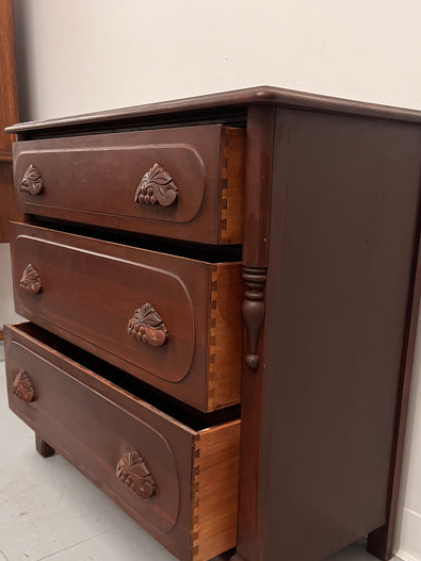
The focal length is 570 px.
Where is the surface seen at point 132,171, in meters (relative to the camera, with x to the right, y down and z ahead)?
(-0.12, -0.17, 0.89)

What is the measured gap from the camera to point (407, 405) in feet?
3.45

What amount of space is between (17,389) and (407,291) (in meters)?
0.87

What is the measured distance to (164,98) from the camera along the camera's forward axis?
1598 mm

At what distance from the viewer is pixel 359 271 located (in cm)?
90

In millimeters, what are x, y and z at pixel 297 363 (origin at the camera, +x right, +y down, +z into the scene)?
(128, 122, 830)

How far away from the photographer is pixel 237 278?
775 mm

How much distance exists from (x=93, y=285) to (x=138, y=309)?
0.53 ft

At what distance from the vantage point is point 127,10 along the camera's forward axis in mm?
1678

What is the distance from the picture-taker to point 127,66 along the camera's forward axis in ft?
5.61

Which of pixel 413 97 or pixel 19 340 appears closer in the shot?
pixel 413 97

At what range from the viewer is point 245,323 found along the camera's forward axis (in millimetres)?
763

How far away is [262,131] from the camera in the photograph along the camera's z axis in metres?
0.71

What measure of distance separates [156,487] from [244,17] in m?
1.03

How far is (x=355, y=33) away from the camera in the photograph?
109 cm

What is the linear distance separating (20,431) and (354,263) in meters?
1.14

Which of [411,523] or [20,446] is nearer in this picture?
[411,523]

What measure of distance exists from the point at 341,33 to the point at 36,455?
1207mm

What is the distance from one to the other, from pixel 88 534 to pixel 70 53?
153 centimetres

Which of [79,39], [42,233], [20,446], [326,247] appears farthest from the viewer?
[79,39]

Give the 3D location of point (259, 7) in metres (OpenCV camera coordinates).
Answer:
(0.11, -0.59, 1.29)

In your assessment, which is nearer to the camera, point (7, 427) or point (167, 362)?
point (167, 362)

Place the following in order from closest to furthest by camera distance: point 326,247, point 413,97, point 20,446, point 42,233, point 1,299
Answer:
point 326,247 → point 413,97 → point 42,233 → point 20,446 → point 1,299
